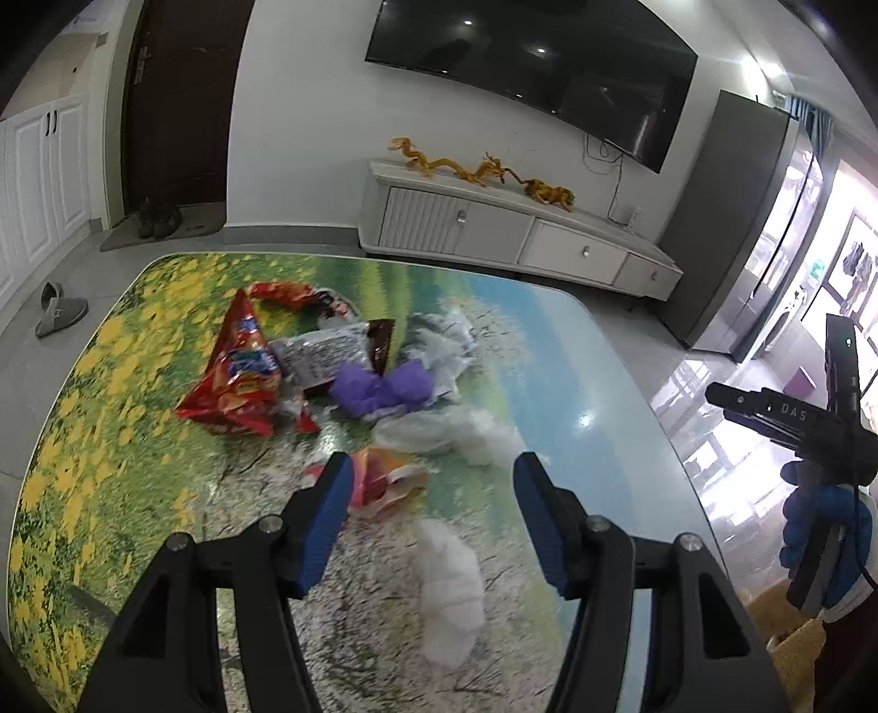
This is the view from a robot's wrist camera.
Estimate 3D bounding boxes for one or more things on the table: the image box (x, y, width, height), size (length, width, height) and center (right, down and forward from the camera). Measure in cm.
1. red snack bag: [175, 290, 106, 145], [6.8, 4.6, 6.8], [-11.6, 1.8, 17.1] cm

